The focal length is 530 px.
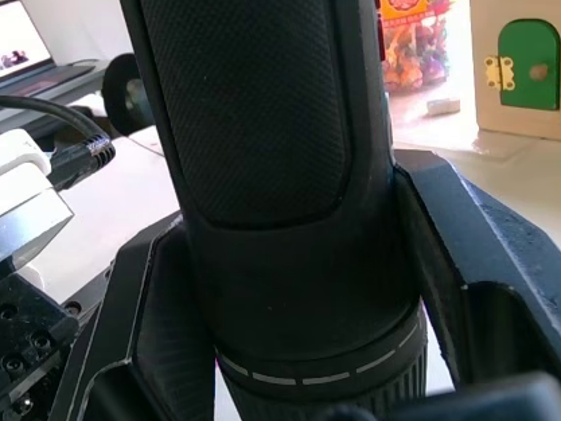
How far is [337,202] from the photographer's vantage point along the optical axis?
69 millimetres

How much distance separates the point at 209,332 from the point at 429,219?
4.1 cm

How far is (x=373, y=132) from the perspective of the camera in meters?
0.068

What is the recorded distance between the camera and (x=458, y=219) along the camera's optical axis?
0.066 metres

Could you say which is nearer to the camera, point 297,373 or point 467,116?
point 297,373

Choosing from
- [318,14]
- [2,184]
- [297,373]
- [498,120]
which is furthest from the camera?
[498,120]

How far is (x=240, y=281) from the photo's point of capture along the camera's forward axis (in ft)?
0.249

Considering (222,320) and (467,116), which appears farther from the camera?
(467,116)

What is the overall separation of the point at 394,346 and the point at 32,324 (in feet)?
0.341

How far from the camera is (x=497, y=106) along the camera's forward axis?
0.401 m

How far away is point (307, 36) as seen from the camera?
0.061 m

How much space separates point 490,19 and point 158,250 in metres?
0.365

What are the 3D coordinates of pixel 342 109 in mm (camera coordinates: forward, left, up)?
(65, -8, 13)

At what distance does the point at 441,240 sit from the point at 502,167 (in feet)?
1.080

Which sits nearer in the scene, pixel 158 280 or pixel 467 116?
pixel 158 280

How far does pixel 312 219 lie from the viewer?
0.229 feet

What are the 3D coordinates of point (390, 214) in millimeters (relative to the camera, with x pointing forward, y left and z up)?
(76, -16, 0)

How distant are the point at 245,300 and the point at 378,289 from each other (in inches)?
0.76

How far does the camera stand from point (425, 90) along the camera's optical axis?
0.509 m

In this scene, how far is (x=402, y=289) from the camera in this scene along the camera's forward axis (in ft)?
0.265

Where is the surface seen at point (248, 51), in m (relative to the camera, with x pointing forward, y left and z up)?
(0.061, 0.004, 0.019)

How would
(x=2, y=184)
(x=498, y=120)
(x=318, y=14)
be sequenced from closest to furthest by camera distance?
1. (x=318, y=14)
2. (x=2, y=184)
3. (x=498, y=120)
